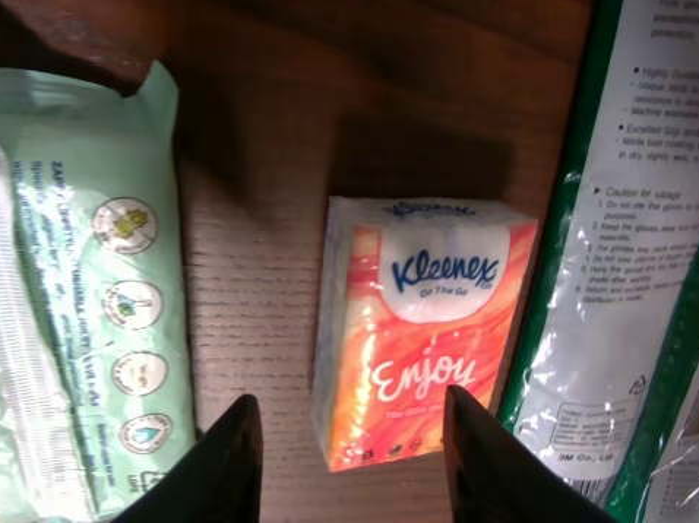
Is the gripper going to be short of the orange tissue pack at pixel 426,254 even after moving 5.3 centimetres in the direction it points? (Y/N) N.
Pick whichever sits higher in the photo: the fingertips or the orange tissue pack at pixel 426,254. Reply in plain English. In the photo, the orange tissue pack at pixel 426,254 appears higher than the fingertips.
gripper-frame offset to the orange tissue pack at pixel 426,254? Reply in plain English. The fingertips will meet the orange tissue pack at pixel 426,254 after a gripper-frame move of 19 millimetres to the right, 27 millimetres up and 27 millimetres forward.
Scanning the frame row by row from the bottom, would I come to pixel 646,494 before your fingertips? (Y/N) Y.
